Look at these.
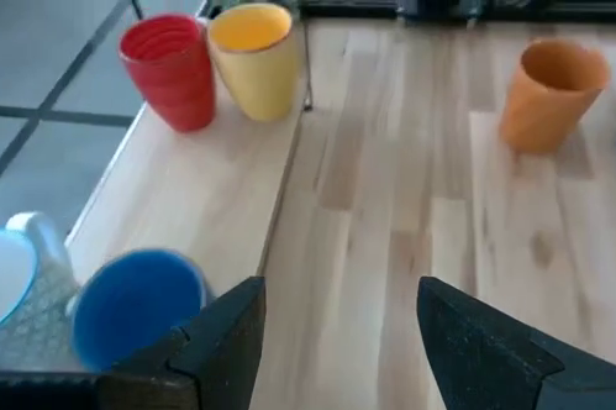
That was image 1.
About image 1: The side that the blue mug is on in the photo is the left.
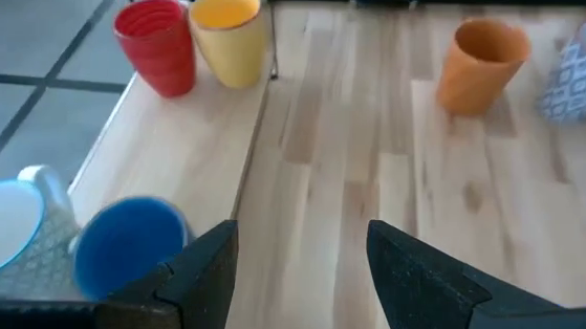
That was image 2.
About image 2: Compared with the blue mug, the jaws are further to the right in the image.
